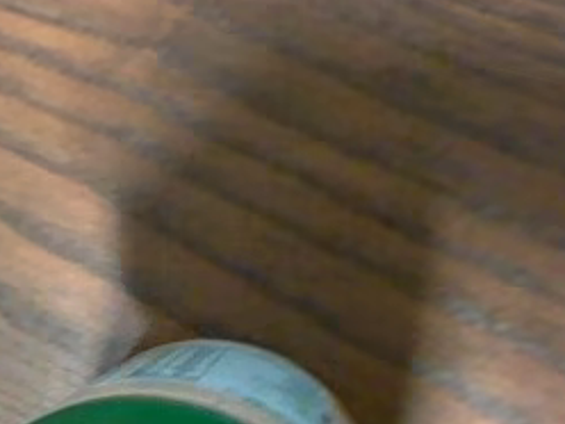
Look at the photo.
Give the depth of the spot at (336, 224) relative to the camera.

15.5 centimeters

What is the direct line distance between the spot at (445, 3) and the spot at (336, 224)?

4.7 centimeters

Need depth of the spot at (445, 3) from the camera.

15.4 centimeters

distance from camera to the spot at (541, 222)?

15.2 centimeters

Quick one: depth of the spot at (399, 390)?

15.3 centimeters

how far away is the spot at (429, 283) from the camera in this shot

15.3 centimeters

